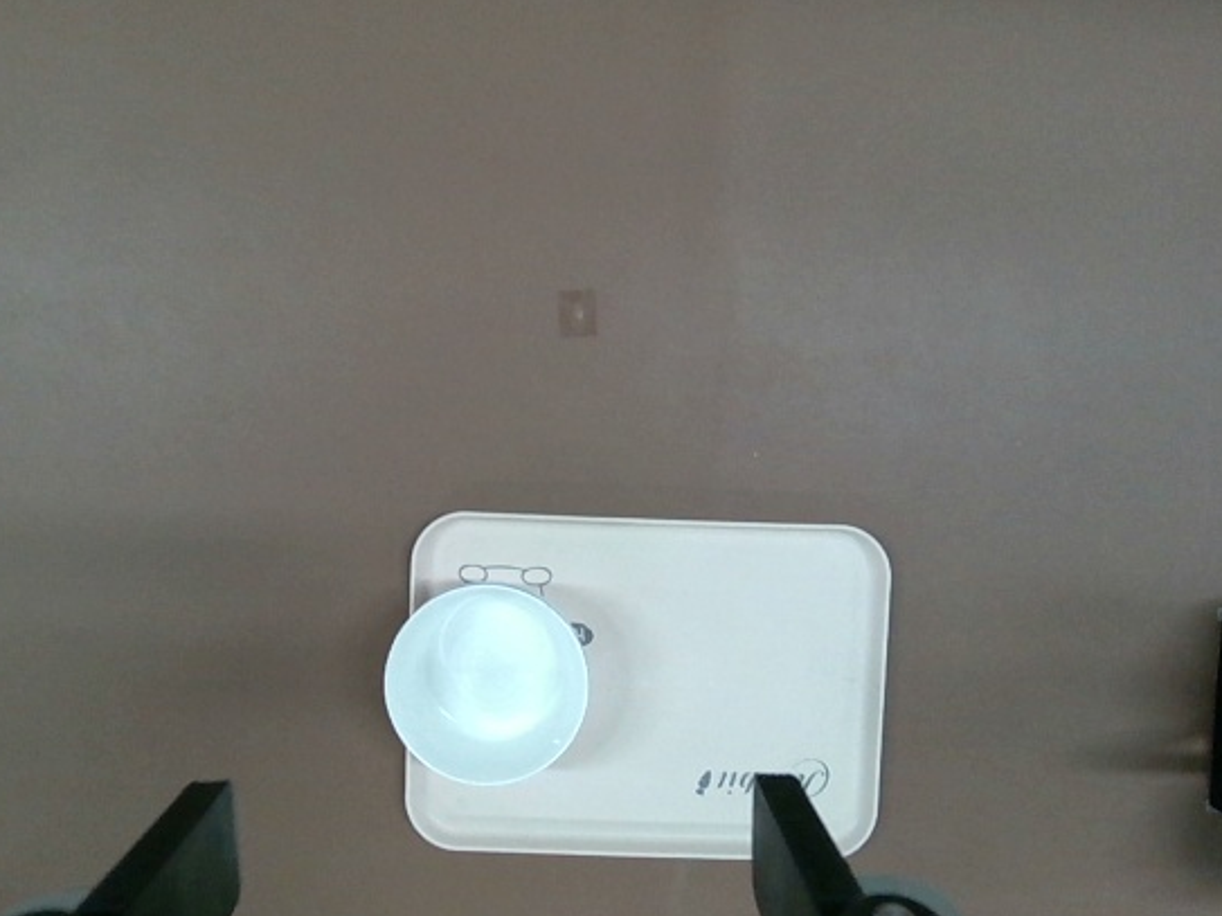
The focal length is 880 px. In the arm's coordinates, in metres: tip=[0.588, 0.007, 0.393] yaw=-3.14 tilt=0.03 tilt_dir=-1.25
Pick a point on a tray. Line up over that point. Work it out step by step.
Tray: pixel (734, 651)
Spot straight below the gripper: (545, 524)
Offset right in the image ≈ 0.122 m
Offset up in the image ≈ -0.084 m
Image right, in the arm's axes = (cos(yaw), sin(yaw)) = (cos(-3.14), sin(-3.14)) = (-1.000, -0.002)
Image up, in the arm's axes = (-sin(yaw), cos(yaw)) = (0.002, -1.000)
Move = offset right * image right + offset up * image up = 0.122 * (-1.000, -0.002) + (-0.084) * (0.002, -1.000) = (-0.122, 0.084) m
New position = tip + move = (0.588, 0.007) + (-0.122, 0.084) = (0.466, 0.091) m
Length of the move = sqrt((-0.122)^2 + 0.084^2) = 0.148 m
Lined up already (within 0.02 m)? 0.148 >= 0.02, so no
